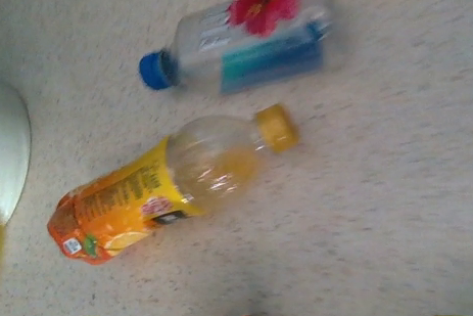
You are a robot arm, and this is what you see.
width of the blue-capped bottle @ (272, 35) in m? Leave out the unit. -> 0.062
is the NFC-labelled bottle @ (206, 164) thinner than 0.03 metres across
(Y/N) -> N.
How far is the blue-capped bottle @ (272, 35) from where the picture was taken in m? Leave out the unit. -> 0.258
